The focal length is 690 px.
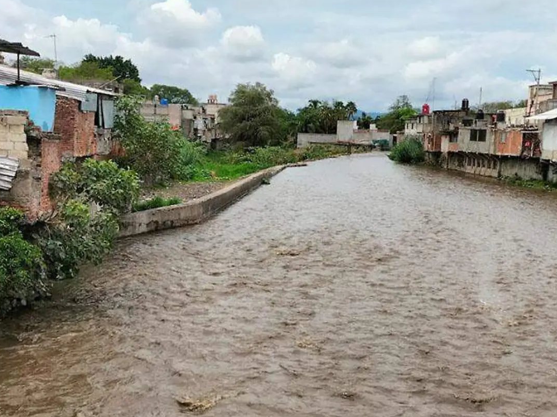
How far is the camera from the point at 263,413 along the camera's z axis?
791 cm

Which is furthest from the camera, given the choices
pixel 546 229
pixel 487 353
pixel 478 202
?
pixel 478 202

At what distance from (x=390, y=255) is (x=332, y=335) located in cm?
709

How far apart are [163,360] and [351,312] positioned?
4.02m

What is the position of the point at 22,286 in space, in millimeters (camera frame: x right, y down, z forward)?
(-3534, 1069, 9447)

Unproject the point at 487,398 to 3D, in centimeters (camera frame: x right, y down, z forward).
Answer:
(255, 233, 849)

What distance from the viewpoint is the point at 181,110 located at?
51.3 m

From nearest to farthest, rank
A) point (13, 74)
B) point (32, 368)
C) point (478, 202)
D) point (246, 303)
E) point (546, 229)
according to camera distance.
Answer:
1. point (32, 368)
2. point (246, 303)
3. point (13, 74)
4. point (546, 229)
5. point (478, 202)

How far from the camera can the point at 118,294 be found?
12.4 m

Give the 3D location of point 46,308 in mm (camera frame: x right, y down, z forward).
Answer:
(-3664, 1583, 10828)

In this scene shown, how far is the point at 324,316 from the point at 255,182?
2375cm

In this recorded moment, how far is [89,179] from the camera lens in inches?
481

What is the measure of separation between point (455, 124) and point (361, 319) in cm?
4623

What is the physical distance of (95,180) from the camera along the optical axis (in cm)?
1232

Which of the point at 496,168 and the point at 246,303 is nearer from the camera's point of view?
the point at 246,303

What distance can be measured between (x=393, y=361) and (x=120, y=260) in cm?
785

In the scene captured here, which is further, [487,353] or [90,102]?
[90,102]

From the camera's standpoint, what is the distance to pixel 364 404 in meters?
8.26

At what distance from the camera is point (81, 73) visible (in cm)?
5928

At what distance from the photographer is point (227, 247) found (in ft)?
59.4

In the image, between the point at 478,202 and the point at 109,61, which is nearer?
the point at 478,202

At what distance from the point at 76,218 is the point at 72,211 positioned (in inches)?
7.7

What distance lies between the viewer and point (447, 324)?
11509mm
